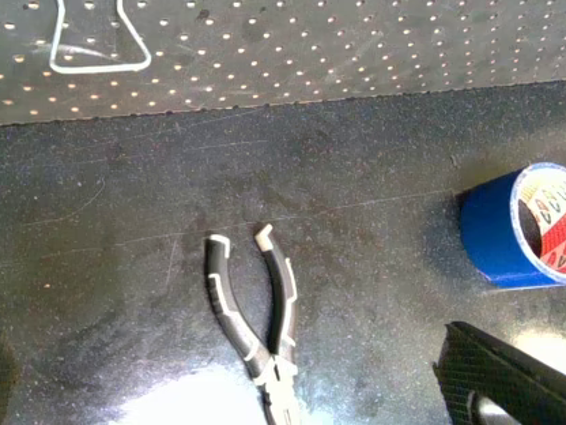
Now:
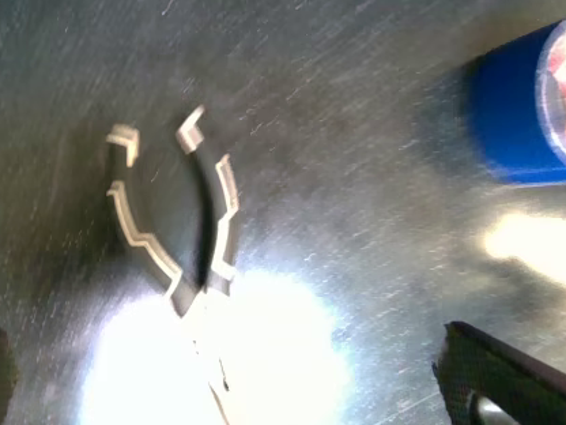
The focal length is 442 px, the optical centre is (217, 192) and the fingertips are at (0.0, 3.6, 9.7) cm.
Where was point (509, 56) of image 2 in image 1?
[489, 191]
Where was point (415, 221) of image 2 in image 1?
[429, 311]
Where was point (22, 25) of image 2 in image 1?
[155, 158]
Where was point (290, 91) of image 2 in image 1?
[334, 210]
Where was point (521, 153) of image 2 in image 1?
[506, 261]
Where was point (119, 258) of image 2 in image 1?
[211, 328]
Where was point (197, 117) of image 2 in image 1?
[271, 225]
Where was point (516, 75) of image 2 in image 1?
[496, 204]
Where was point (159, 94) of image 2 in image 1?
[244, 208]
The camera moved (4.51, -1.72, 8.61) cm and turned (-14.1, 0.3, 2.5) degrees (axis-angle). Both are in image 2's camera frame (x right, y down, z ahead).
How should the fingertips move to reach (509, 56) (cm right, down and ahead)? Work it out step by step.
Match in image 1: (489, 191)
Lens distortion: small
With the camera's turn undone = (489, 191) rotated by (14.1, -0.3, -2.5) degrees = (493, 68)
Parallax in x = 493 - 509 = -16 px
Pixels from centre = 493 - 217 = 276 px
Depth = (focal length * move right - pixels from centre * move ahead) / parallax = (442 * 4.51 - 276 * 8.61) / (-16) = (1993.42 - 2376.36) / (-16) = -382.94 / (-16) = 23.9 cm
Right of the camera ≈ 16.0 cm
Down from the camera ≈ -7.4 cm
Offset = (right, down, depth) - fingertips = (16.0, -7.4, 23.9) - (0.0, 3.6, 9.7) = (16.0, -11.0, 14.2) cm
Is that point where the fingertips would close? no
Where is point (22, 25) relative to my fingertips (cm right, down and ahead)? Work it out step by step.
Match in image 1: (155, 158)
Lens distortion: small
With the camera's turn undone = (155, 158) rotated by (14.1, -0.3, -2.5) degrees = (145, 47)
Parallax in x = 145 - 22 = 123 px
Pixels from centre = 145 - 217 = -72 px
Depth = (focal length * move right - pixels from centre * move ahead) / parallax = (442 * 4.51 - (-72) * 8.61) / 123 = (1993.42 - (-619.92)) / 123 = 2613.34 / 123 = 21.2 cm
Right of the camera = (x - centre x) * depth / focal length = (22 - 217) * 21.2 / 442 = -9.4 cm
Down from the camera = (y - centre y) * depth / focal length = (25 - 192) * 21.2 / 442 = -8.0 cm
Offset = (right, down, depth) - fingertips = (-9.4, -8.0, 21.2) - (0.0, 3.6, 9.7) = (-9.4, -11.6, 11.5) cm
Is that point where the fingertips would close? no
